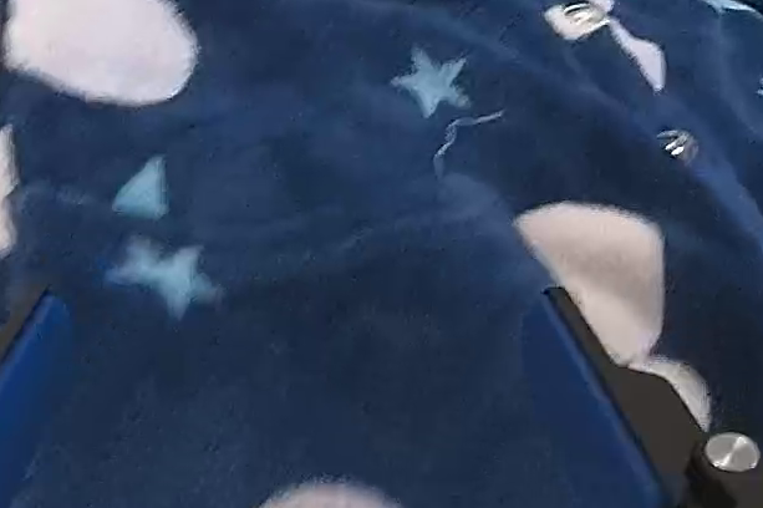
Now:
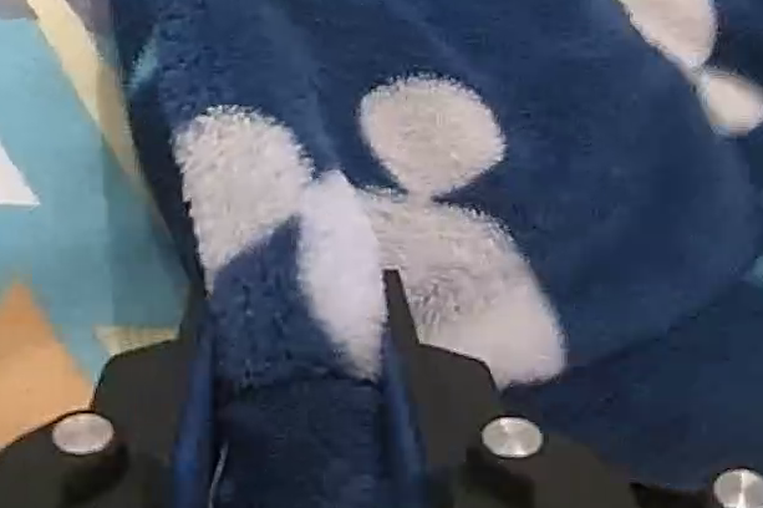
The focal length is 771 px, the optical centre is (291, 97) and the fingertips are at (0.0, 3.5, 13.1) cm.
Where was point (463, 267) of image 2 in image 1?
out of view
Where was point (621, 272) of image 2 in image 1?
out of view
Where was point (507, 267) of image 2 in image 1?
out of view
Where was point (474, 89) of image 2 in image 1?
[377, 481]
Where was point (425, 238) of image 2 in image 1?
out of view
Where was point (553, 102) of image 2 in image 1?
[472, 485]
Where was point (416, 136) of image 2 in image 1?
out of view
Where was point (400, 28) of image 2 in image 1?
[293, 409]
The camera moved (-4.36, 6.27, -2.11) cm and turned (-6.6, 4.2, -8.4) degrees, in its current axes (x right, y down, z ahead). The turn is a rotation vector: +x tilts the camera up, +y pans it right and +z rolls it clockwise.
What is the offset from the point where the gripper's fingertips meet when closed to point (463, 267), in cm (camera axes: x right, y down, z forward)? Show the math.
Match in image 1: out of view, so can't triangulate
Estimated depth ≈ 13.6 cm
Right of the camera ≈ 3.2 cm
Down from the camera ≈ 3.1 cm
Offset = (right, down, depth) − fingertips = (3.2, 3.1, 13.6) − (0.0, 3.5, 13.1) = (3.2, -0.4, 0.5) cm
Is that point where the fingertips would close? maybe
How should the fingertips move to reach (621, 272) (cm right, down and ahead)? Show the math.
Match in image 1: out of view, so can't triangulate
Estimated depth ≈ 14.3 cm
Right of the camera ≈ 6.7 cm
Down from the camera ≈ 3.5 cm
Offset = (right, down, depth) − fingertips = (6.7, 3.5, 14.3) − (0.0, 3.5, 13.1) = (6.7, 0.0, 1.2) cm
Is that point where the fingertips would close? no
